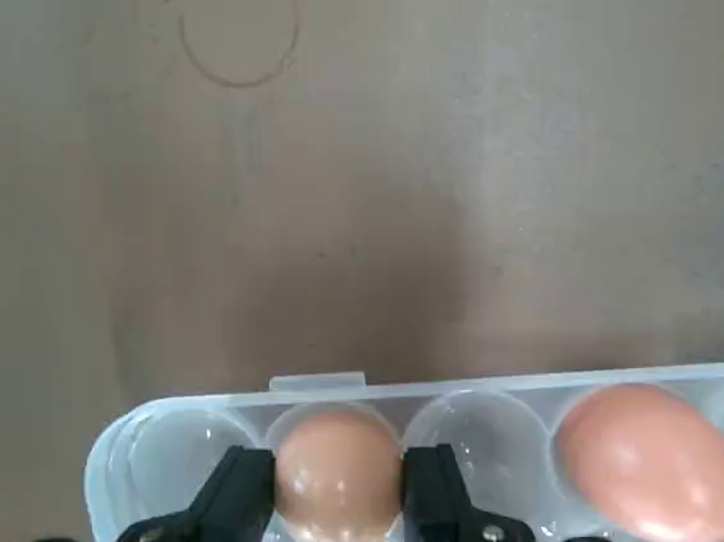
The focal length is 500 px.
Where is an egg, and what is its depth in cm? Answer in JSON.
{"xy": [637, 448], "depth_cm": 13.8}
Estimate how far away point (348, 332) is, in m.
0.18
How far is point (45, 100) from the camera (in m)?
0.18
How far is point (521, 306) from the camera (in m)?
0.18
